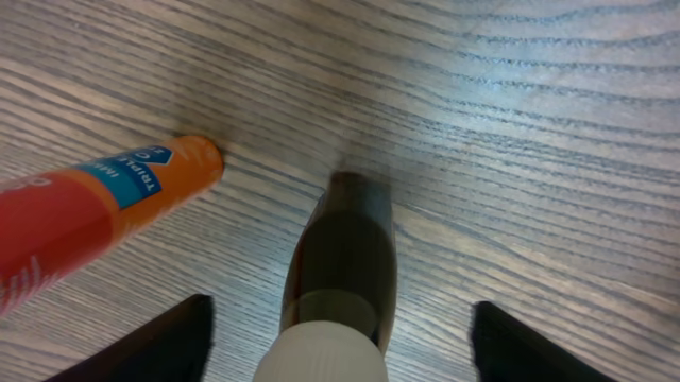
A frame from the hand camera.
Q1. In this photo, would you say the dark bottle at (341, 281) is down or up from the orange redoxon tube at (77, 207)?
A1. down

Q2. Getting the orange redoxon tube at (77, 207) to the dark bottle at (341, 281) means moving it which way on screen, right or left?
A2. right

